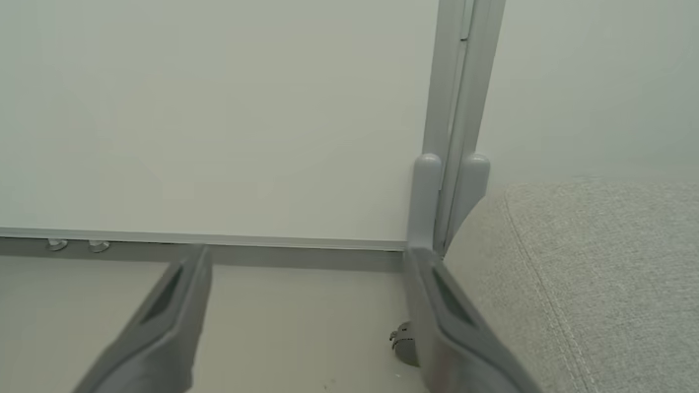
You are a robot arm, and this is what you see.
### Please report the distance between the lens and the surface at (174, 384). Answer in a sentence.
Seen from the camera, the surface at (174, 384) lies at a depth of 3.2 in.

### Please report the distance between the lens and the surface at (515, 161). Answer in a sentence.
Seen from the camera, the surface at (515, 161) lies at a depth of 28.9 in.

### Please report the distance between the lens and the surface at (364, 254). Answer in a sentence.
Seen from the camera, the surface at (364, 254) lies at a depth of 35.0 in.

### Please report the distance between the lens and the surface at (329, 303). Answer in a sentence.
Seen from the camera, the surface at (329, 303) lies at a depth of 30.5 in.

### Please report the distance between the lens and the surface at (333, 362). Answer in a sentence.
Seen from the camera, the surface at (333, 362) lies at a depth of 26.5 in.

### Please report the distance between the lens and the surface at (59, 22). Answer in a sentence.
Seen from the camera, the surface at (59, 22) lies at a depth of 24.6 in.

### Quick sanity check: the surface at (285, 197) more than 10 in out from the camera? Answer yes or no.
Yes.

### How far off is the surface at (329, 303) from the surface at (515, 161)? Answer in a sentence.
The actual distance between the surface at (515, 161) and the surface at (329, 303) is close to 13.8 in.

